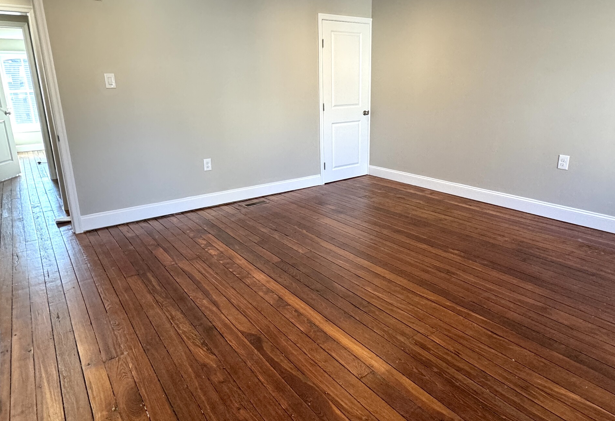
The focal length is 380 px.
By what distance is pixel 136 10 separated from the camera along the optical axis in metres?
3.49

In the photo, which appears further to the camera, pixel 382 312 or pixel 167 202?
pixel 167 202

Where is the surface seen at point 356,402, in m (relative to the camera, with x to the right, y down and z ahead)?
(0.21, 0.83, 1.64)

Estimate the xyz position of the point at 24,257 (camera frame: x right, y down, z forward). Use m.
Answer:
(-2.35, 0.39, 3.15)

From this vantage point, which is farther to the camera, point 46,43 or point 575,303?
point 46,43

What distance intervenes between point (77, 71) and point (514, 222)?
14.0ft

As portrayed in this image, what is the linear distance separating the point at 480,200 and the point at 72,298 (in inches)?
158

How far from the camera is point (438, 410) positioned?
1.59 meters

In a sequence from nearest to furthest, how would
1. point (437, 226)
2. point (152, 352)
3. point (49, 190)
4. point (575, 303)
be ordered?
point (152, 352), point (575, 303), point (437, 226), point (49, 190)

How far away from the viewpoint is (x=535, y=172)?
12.3 feet

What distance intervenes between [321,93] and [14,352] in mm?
4023

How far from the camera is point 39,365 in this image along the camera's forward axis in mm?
1902

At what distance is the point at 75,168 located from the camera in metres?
3.52

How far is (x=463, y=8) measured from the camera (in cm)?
403

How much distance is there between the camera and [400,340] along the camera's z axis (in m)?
2.02

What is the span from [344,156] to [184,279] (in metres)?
3.24

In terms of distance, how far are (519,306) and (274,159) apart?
321 centimetres

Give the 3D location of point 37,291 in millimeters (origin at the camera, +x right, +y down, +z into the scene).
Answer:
(-1847, 555, 2608)

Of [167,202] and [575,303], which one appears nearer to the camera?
[575,303]

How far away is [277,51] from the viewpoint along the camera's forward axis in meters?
4.40

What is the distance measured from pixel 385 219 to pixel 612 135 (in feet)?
6.74

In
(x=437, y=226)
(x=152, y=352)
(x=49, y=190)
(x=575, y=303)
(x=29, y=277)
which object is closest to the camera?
(x=152, y=352)

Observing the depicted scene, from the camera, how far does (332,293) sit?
8.18 ft
